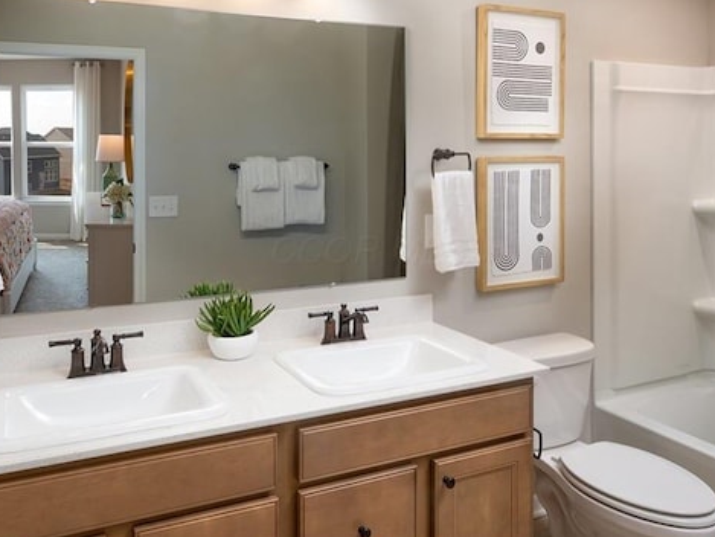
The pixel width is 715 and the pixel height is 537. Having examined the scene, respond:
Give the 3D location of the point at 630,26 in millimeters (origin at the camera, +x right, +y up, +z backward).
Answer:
(1185, 1049, -2839)

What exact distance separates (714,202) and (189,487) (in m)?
2.65

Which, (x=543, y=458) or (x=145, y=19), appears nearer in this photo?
(x=145, y=19)

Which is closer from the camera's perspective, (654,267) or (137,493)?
(137,493)

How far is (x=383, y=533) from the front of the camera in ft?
5.68

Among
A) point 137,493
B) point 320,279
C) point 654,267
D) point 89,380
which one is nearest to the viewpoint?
point 137,493

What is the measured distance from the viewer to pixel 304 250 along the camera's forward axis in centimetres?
227

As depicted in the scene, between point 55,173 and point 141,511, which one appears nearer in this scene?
point 141,511

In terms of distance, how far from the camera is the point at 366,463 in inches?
66.5

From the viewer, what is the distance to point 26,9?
5.96 ft

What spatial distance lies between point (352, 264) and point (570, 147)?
110cm

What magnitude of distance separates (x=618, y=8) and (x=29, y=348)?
2.60m

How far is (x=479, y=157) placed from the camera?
250 centimetres

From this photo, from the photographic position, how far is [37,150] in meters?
1.86

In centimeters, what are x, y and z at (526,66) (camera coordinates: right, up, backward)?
(66, 79, -257)

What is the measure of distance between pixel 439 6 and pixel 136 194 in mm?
1270

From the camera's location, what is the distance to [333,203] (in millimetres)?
2320

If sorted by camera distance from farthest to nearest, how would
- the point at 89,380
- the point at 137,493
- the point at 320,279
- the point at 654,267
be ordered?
the point at 654,267 > the point at 320,279 > the point at 89,380 > the point at 137,493

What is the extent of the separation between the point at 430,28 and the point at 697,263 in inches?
68.1

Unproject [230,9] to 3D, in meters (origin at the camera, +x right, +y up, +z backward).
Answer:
(-0.40, 0.81, -2.08)

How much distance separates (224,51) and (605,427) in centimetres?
211

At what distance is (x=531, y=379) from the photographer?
1.93m

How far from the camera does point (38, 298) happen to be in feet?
6.24
